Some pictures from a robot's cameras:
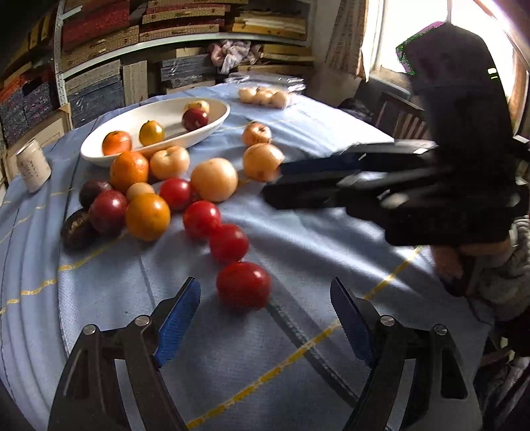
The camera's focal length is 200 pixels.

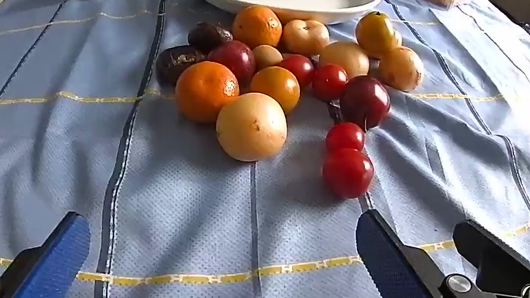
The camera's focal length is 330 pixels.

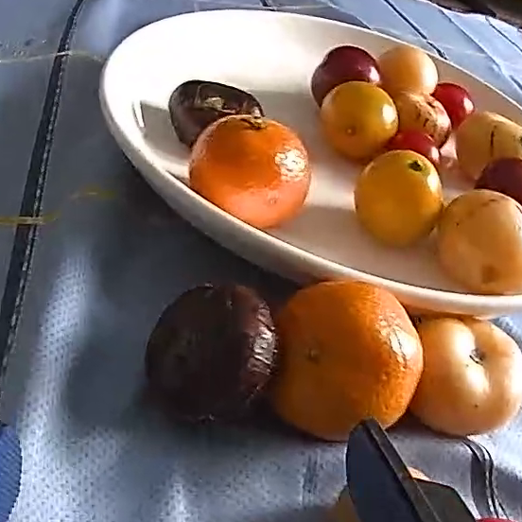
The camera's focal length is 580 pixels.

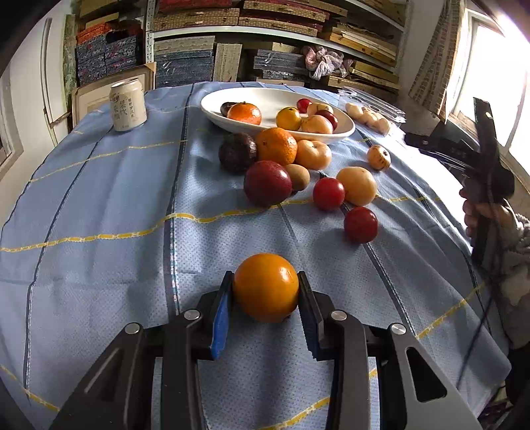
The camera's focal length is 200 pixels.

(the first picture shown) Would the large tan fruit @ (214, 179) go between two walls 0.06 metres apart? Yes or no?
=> yes
